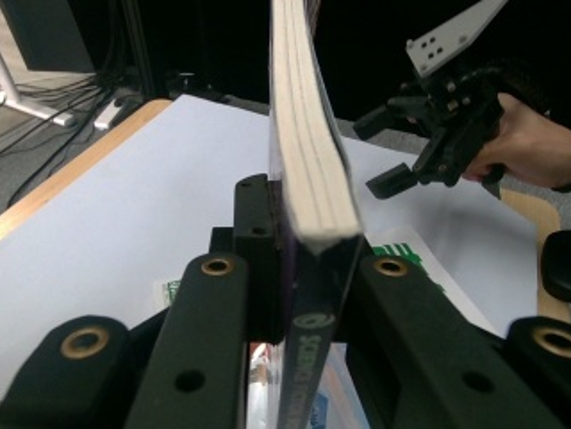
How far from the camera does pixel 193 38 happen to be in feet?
4.936

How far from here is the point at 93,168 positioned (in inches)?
18.55

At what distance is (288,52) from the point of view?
81 mm

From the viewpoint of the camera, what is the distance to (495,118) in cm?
33.2

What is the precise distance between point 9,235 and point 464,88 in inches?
18.04

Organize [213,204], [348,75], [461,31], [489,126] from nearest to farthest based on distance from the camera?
[461,31], [489,126], [213,204], [348,75]

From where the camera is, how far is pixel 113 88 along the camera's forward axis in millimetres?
1875

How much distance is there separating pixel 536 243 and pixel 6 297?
0.534 metres

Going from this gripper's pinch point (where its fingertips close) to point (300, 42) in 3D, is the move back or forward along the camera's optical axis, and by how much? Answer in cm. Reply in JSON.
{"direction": "back", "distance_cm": 2.8}

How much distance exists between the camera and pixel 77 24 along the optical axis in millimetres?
1501

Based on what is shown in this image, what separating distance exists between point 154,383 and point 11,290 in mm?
384

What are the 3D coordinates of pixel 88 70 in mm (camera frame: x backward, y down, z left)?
(-1701, -659, 905)

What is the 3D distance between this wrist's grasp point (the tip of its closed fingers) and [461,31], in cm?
26.8

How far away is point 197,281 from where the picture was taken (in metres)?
0.071

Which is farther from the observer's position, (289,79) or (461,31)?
(461,31)

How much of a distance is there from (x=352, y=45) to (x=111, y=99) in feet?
4.160

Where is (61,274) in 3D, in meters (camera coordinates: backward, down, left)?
(-0.359, 0.058, 0.218)

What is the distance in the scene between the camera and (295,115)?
67mm

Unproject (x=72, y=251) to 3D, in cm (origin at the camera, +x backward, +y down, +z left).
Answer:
(-37.9, 3.7, 21.8)

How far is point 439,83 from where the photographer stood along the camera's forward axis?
31.6cm

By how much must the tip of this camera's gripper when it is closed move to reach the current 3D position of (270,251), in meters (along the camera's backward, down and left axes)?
(0.028, 0.006, 0.005)

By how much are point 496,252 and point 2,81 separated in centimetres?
209.0

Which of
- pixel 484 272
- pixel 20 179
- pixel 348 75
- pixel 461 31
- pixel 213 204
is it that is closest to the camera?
pixel 461 31

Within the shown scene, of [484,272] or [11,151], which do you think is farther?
[11,151]

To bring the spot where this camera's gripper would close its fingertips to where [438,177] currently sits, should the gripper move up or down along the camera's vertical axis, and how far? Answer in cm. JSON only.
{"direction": "up", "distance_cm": 3.2}

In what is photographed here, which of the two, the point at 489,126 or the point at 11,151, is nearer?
the point at 489,126

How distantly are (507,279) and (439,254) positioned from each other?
63mm
